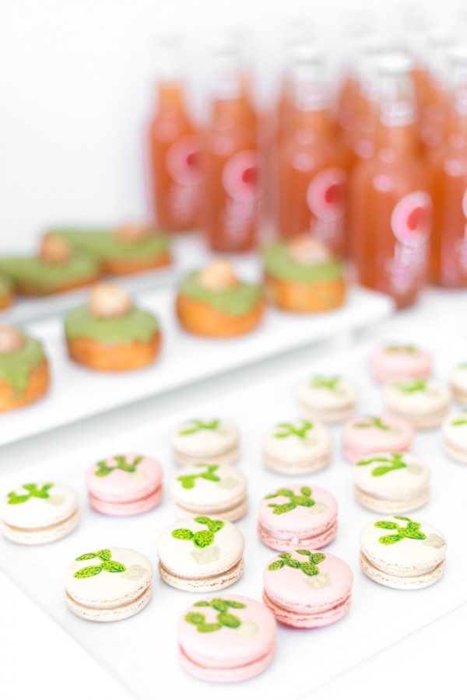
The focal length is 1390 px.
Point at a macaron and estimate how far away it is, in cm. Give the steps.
Pixel: (226, 638)
Edges: (178, 645), (275, 631)
Span in the image = sqrt((275 - 178)^2 + (645 - 631)^2) = 98 px
Physical span ≈ 4.7 cm
Depth = focal length * physical span / span in the image = 1390 * 4.7 / 98 = 66.7 cm
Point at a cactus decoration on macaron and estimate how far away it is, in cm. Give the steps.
Pixel: (220, 617)
Edges: (186, 621), (246, 606)
Span in the image = sqrt((246 - 186)^2 + (621 - 606)^2) = 62 px
Physical span ≈ 3.0 cm
Depth = focal length * physical span / span in the image = 1390 * 3.0 / 62 = 67.3 cm
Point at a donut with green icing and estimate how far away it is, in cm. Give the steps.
Pixel: (114, 244)
Edges: (50, 232), (167, 250)
Span in the image = sqrt((167 - 50)^2 + (250 - 232)^2) = 118 px
Physical span ≈ 8.8 cm
Depth = focal length * physical span / span in the image = 1390 * 8.8 / 118 = 103.7 cm
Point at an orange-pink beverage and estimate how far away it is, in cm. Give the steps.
Pixel: (392, 196)
Edges: (395, 54), (397, 303)
Span in the image = sqrt((397 - 395)^2 + (303 - 54)^2) = 249 px
Physical span ≈ 17.3 cm
Depth = focal length * physical span / span in the image = 1390 * 17.3 / 249 = 96.6 cm
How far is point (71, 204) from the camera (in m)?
1.111
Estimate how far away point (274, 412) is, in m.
0.854
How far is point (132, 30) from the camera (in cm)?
109.0
